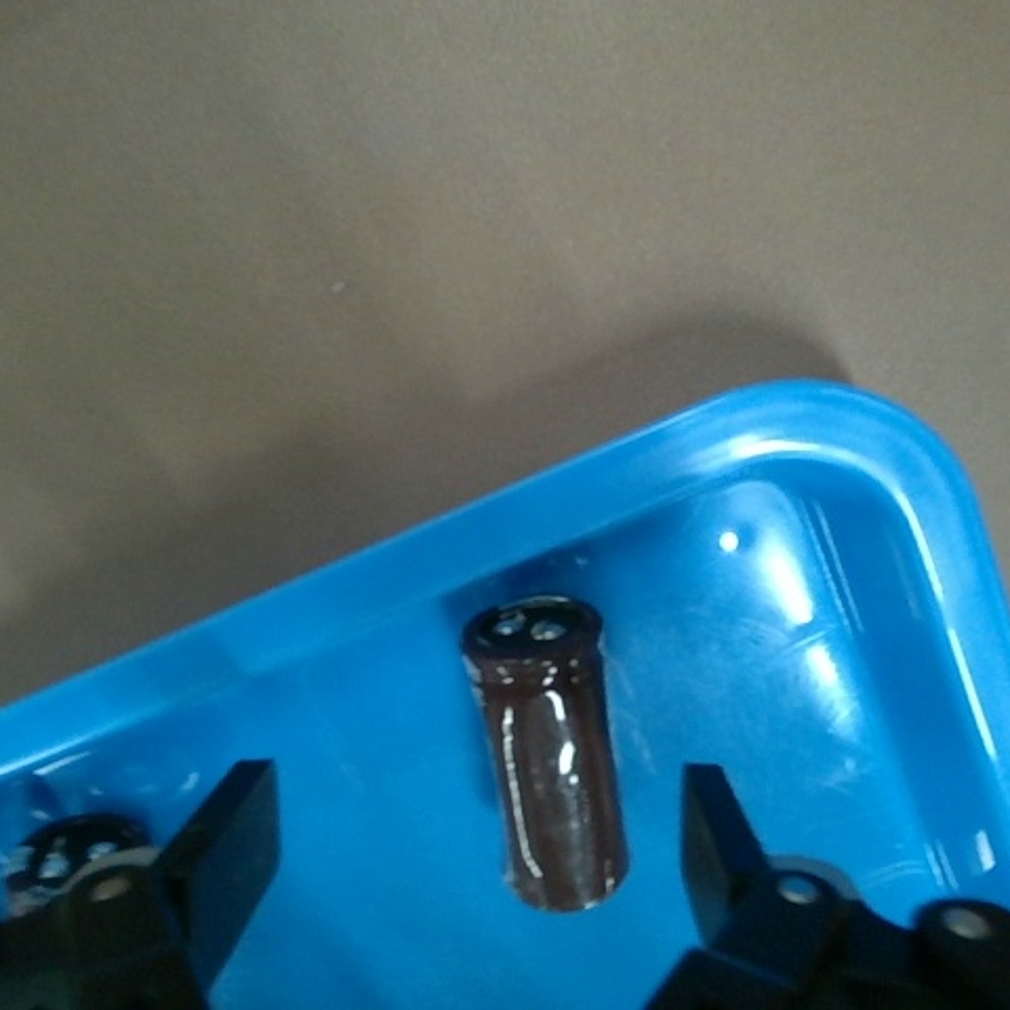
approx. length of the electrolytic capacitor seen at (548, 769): 6.9 cm
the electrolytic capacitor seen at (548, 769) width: 2.4 cm
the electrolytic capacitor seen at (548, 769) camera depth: 16.4 cm
